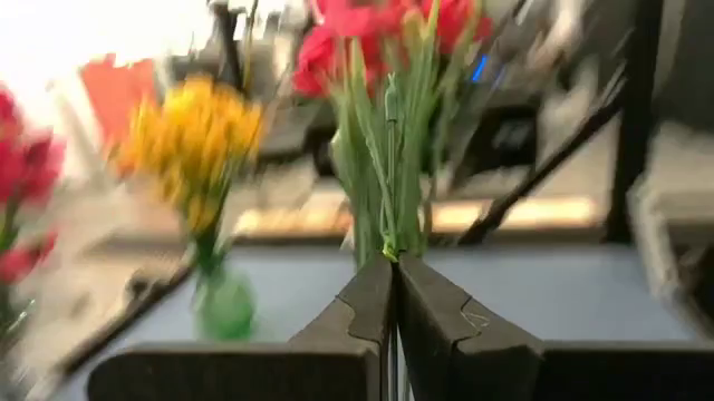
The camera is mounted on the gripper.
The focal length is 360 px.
Which of these two is further from the camera: the surface at x=187, y=108, the surface at x=344, y=238? Answer in JSON.
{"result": "surface at x=344, y=238"}
Next: the surface at x=173, y=184 or the surface at x=655, y=314, which is closer to the camera? Answer in JSON.
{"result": "surface at x=173, y=184"}
camera-to-surface at x=49, y=97 minus camera-to-surface at x=520, y=279, in mm? Answer in JSON.
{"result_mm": 2814}
Estimate the camera's range to the surface at x=646, y=79. Measure in mm. Answer in JSON.
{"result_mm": 490}
how far is the surface at x=655, y=314 from the surface at x=49, y=97 in real life
Measure in mm. Answer in JSON.
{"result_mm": 4497}
distance the surface at x=646, y=79 and the surface at x=520, y=279
Measure in mm. Answer in JSON.
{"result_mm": 324}
Could you work out the distance between the surface at x=187, y=108 and the surface at x=173, y=184, in mm? Answer in JSON.
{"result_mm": 70}
